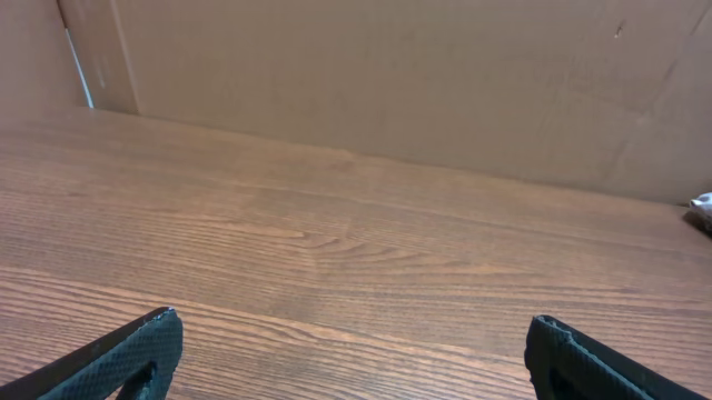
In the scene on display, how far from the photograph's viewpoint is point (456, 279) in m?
0.367

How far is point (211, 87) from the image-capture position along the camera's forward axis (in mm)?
575

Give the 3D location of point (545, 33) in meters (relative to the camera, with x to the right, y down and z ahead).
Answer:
(0.255, -0.227, 0.486)

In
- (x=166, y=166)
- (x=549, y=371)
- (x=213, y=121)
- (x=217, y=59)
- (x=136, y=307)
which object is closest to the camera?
(x=549, y=371)

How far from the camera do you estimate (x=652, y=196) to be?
2.009 feet

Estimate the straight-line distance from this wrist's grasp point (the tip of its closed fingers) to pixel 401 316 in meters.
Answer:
0.234

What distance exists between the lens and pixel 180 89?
1.916ft

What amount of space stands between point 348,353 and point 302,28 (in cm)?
43.7

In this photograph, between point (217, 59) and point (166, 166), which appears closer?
point (166, 166)

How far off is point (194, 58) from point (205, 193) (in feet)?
0.808

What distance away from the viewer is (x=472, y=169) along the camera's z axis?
613 mm

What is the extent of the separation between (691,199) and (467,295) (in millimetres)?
537

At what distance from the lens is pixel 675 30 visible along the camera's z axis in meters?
0.473

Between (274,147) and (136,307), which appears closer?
(136,307)

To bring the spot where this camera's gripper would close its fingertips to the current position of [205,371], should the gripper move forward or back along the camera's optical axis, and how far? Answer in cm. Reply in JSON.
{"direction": "forward", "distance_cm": 15.3}

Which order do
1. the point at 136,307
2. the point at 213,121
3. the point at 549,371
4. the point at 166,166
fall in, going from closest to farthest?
the point at 549,371 → the point at 136,307 → the point at 166,166 → the point at 213,121

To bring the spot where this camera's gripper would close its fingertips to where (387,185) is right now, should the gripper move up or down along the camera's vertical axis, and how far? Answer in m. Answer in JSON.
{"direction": "up", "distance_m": 0.057}

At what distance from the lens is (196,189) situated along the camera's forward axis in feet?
1.465

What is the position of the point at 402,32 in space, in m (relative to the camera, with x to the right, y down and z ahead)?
(0.062, -0.234, 0.501)

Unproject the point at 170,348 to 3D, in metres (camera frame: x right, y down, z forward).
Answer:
(-0.047, 0.037, 0.091)

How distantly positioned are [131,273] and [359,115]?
0.387m

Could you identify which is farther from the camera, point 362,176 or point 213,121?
point 213,121

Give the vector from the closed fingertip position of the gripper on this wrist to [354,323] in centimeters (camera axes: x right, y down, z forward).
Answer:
(-0.2, 6.9, 20.7)

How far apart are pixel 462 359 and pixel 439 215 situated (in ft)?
0.710

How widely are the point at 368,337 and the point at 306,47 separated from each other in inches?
16.37

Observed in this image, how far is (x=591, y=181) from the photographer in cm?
60.7

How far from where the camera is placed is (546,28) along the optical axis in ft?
1.579
